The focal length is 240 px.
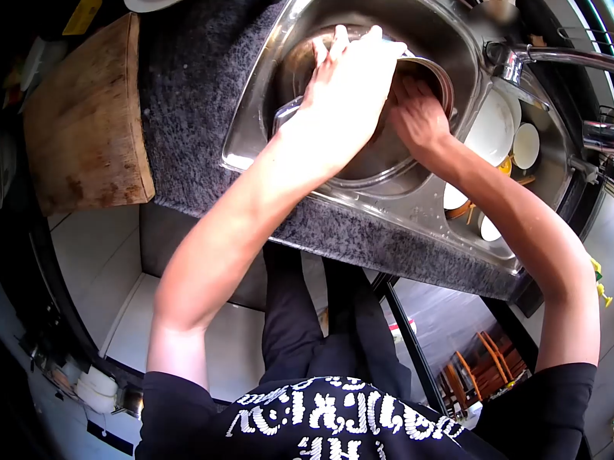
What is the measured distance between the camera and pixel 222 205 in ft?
0.597

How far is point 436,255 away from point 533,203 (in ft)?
0.834

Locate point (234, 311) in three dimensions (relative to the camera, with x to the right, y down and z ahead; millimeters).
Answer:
(-472, 519, 1411)

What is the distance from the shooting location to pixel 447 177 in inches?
9.52

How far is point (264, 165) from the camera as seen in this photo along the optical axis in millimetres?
171

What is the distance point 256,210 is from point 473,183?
8.82 inches

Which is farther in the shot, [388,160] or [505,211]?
[388,160]

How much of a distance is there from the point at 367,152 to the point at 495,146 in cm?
36.8

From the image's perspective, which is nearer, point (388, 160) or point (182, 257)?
point (182, 257)

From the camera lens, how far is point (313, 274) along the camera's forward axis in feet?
4.535

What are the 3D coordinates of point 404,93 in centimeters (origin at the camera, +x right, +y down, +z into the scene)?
(13.9, -20.3, 28.6)

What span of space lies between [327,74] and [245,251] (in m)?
0.159

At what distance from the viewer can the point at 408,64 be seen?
26.5 cm

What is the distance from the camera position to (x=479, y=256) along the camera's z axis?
1.426 ft

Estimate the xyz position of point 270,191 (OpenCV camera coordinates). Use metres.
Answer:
(-0.026, -0.028, 0.170)

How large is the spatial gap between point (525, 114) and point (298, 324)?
0.795 metres

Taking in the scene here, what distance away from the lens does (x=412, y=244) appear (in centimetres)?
38.1

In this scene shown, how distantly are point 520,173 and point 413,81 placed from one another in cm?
48.9

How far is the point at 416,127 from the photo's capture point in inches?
10.62

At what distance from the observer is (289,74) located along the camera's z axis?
0.873ft
